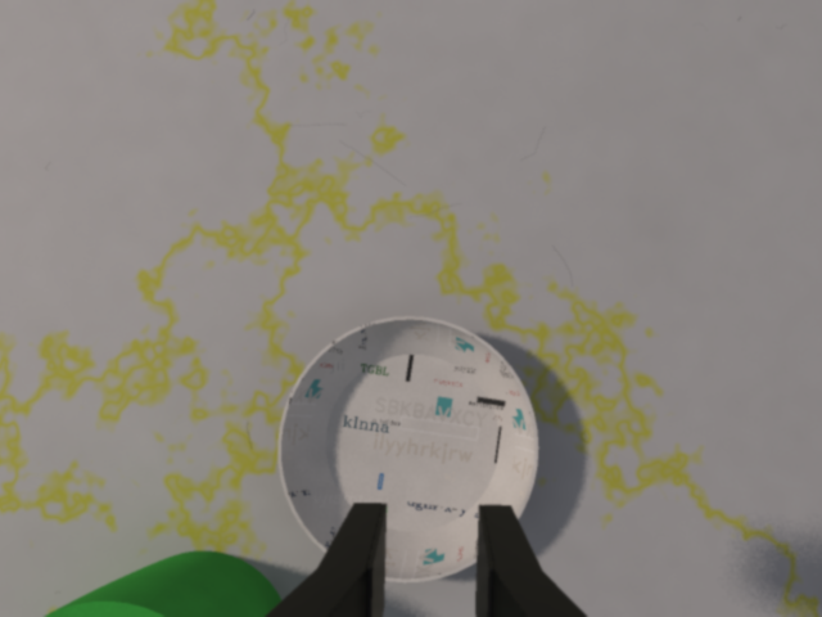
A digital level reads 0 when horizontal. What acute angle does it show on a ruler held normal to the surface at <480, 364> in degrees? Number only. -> 43
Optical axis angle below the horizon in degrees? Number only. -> 81
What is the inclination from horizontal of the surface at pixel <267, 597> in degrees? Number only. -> 86
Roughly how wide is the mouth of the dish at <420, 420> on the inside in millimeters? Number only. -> 89
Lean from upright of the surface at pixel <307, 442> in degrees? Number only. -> 45
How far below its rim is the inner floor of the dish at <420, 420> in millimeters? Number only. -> 17
